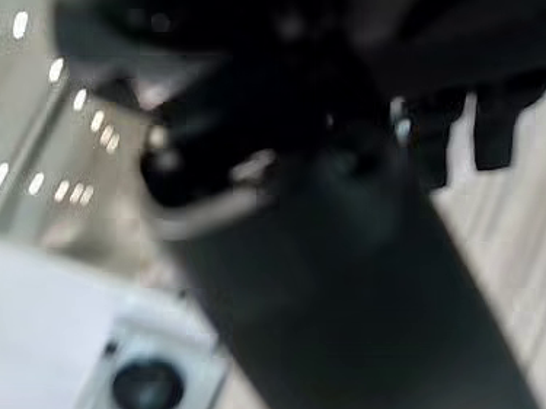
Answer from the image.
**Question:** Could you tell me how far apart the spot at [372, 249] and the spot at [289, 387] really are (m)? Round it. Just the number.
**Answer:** 0.03

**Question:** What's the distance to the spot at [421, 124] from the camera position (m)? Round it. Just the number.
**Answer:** 0.11

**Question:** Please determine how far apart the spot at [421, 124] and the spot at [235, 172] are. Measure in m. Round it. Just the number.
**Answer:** 0.06

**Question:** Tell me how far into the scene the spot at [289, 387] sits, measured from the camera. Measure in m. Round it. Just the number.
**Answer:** 0.08

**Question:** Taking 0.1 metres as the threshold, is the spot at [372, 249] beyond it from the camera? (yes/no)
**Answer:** no

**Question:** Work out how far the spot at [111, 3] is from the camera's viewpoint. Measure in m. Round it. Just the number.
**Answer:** 0.06

